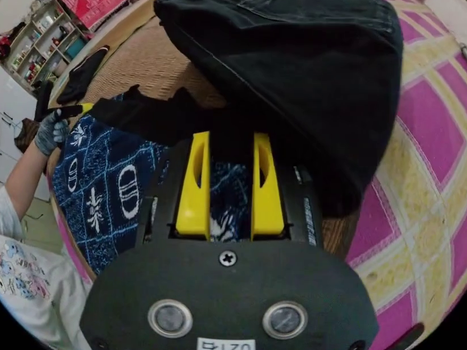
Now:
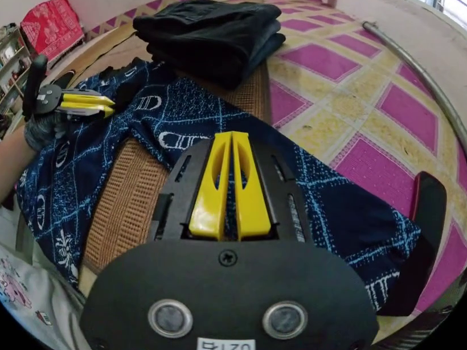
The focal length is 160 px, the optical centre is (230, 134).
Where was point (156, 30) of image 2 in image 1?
[181, 28]
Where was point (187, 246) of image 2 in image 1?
on the gripper
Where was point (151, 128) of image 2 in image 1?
hidden
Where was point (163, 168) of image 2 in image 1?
hidden
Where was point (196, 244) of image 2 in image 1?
on the gripper
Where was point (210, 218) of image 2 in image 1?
moved
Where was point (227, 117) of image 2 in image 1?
hidden
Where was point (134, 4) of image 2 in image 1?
out of view
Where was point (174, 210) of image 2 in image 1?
on the gripper
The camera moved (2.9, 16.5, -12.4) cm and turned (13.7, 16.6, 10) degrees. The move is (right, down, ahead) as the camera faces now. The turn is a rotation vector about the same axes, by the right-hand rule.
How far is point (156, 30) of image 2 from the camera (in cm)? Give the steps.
Same point in image 1: (181, 28)
Lens distortion: too large to triangulate
Depth by eye ~ 31.8 cm
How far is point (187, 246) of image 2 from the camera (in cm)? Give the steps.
Same point in image 1: it moves with the camera, so can't triangulate
Depth by eye ~ 4.7 cm
